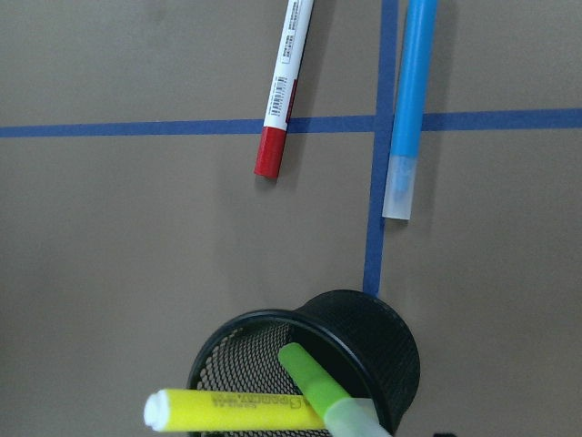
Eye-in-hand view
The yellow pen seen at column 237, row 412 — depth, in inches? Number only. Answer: 6.3
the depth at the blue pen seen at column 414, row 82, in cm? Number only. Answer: 23.0
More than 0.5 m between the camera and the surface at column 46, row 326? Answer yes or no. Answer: No.
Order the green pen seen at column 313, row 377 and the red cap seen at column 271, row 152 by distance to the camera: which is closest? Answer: green pen
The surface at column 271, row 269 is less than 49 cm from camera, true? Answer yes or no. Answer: Yes.
